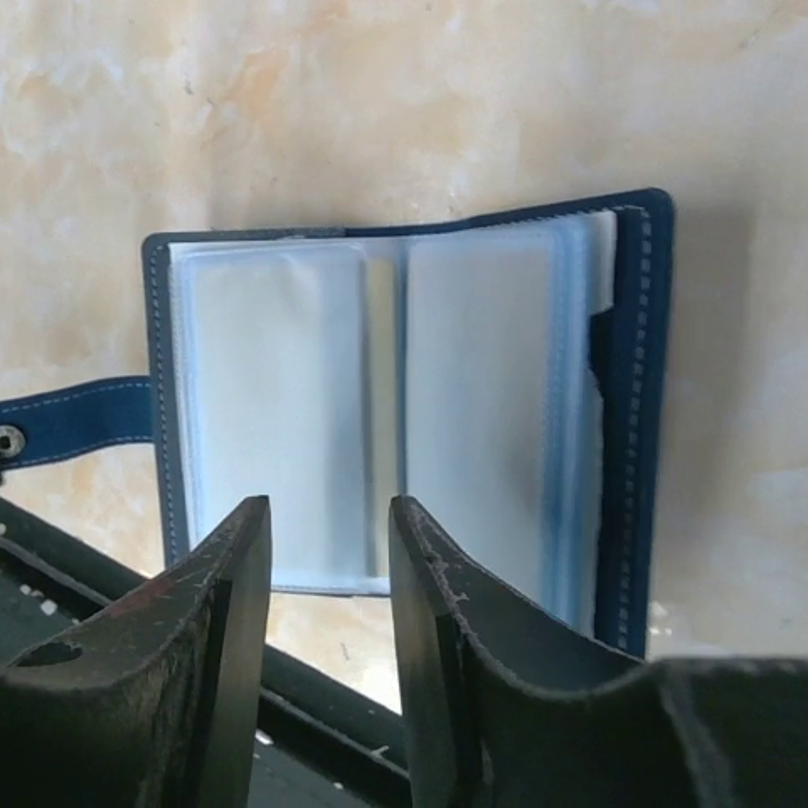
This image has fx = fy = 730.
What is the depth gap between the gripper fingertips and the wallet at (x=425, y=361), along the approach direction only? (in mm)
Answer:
Around 37 mm forward.
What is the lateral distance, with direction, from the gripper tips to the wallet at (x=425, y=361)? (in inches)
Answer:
0.8 in to the right or so.
